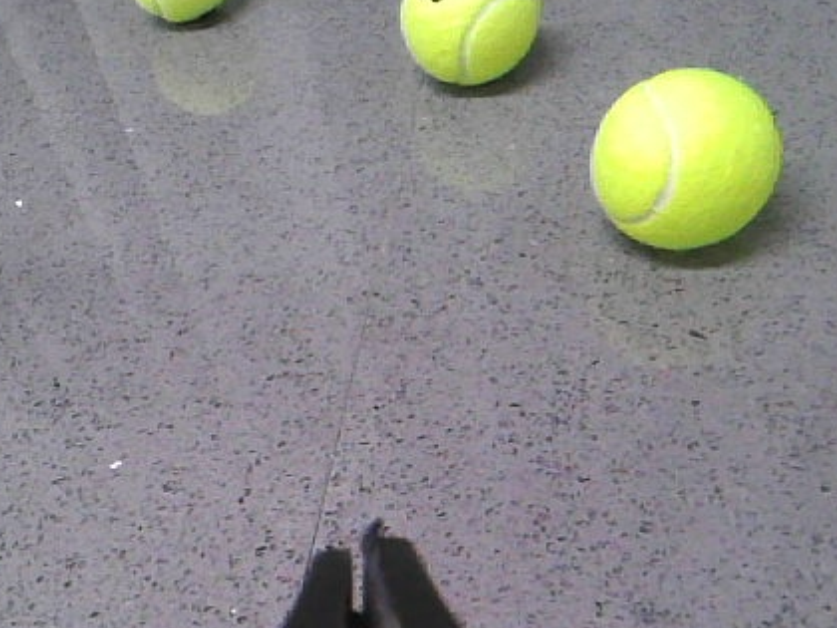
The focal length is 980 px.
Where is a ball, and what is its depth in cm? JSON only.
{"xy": [686, 148], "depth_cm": 34.7}
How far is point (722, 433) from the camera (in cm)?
32.0
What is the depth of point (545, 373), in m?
0.351
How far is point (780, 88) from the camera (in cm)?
45.8
